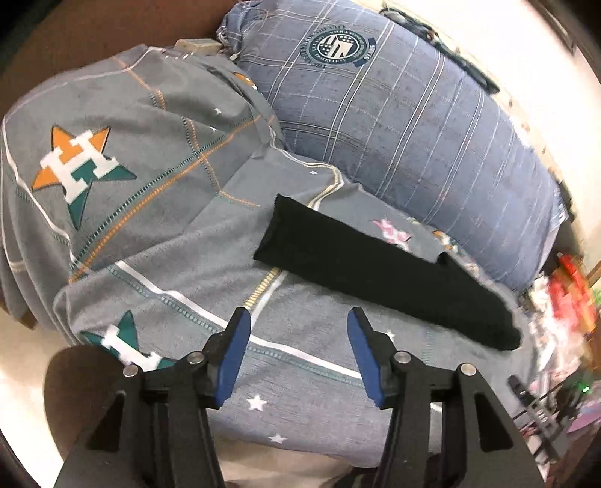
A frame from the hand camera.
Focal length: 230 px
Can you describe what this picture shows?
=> A two-fingered gripper with blue tips reaches toward a long black piece of fabric on a grey, star-patterned cover, with a blue plaid cushion behind it.
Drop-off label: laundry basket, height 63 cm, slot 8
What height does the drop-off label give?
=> 63 cm
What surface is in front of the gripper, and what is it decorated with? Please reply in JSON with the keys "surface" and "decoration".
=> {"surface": "grey fabric cover", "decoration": ["stars with a letter H", "small white stars", "stitched lines"]}
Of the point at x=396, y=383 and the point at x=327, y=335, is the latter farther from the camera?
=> Yes
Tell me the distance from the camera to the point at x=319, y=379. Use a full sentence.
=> Seen from the camera, the point at x=319, y=379 lies at a depth of 0.196 metres.
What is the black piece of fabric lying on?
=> The black piece of fabric is lying on a grey cloth decorated with stars and stitched lines.
